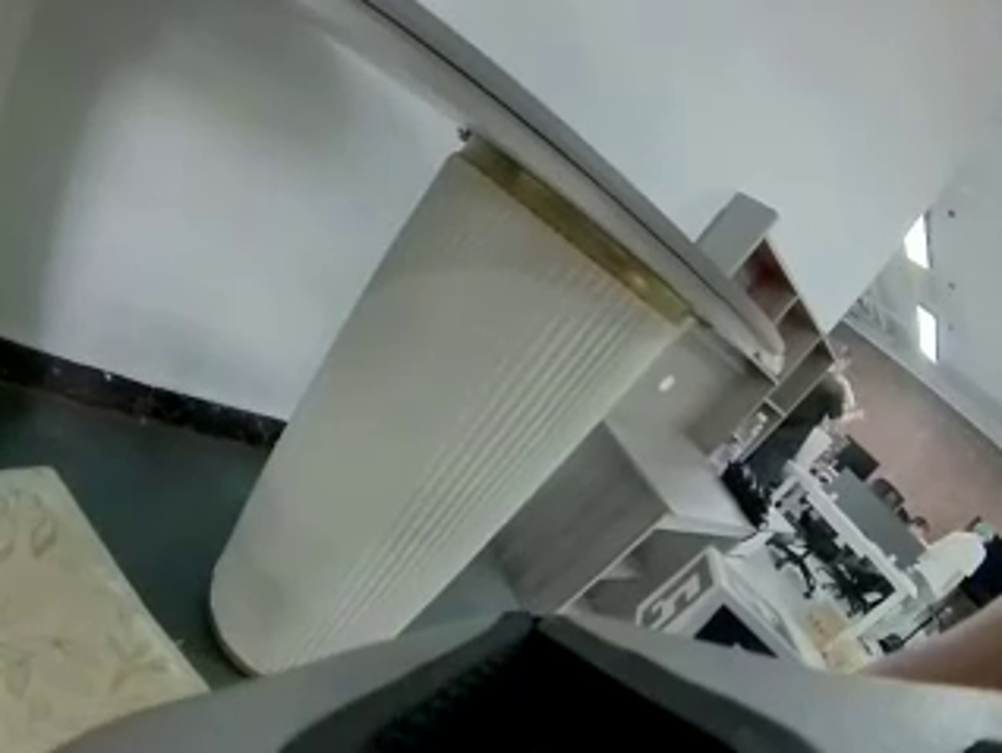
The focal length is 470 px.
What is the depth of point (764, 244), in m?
1.031
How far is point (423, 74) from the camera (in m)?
0.186
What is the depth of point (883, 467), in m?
4.452
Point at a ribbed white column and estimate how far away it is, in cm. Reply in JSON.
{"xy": [489, 344], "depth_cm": 40.7}
